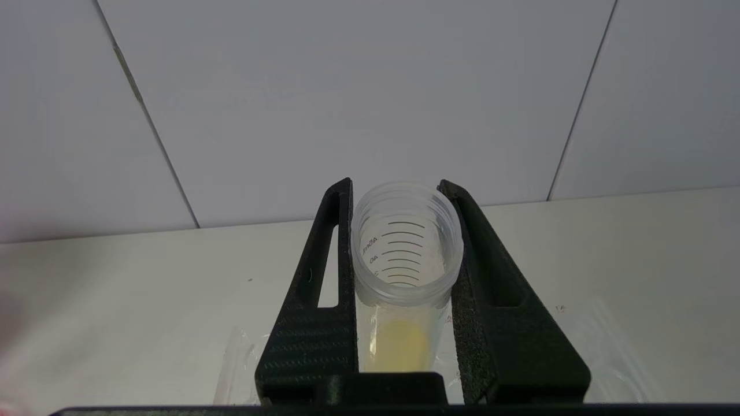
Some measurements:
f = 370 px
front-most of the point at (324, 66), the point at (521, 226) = the point at (324, 66)
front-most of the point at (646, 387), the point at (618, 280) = the point at (646, 387)
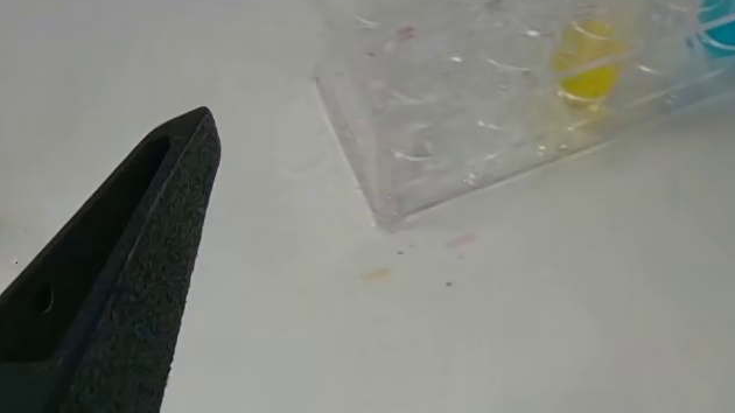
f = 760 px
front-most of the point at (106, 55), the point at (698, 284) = the point at (698, 284)
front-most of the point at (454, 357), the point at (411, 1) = the point at (454, 357)
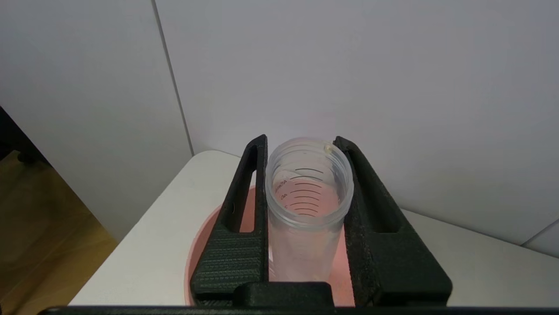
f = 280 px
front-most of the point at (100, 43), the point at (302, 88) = the point at (302, 88)
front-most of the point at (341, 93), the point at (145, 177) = the point at (341, 93)
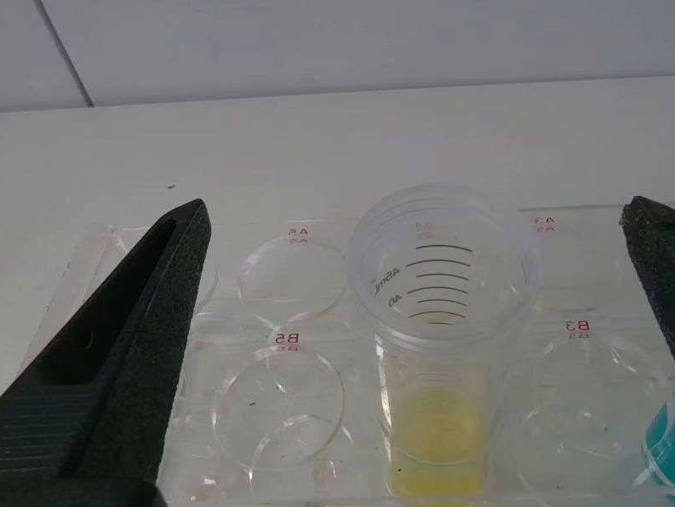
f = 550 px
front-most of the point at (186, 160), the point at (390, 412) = the point at (390, 412)
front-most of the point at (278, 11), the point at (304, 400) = the point at (304, 400)
